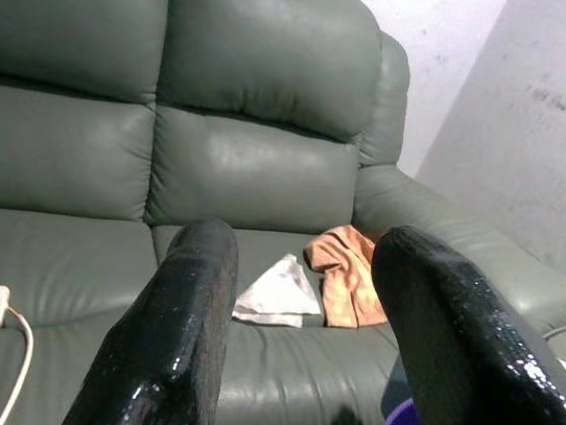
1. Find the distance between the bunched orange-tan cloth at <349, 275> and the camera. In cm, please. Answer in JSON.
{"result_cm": 89.0}
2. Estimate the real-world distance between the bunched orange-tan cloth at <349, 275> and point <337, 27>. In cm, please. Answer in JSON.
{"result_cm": 57.5}
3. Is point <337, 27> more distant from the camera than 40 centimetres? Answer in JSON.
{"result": true}
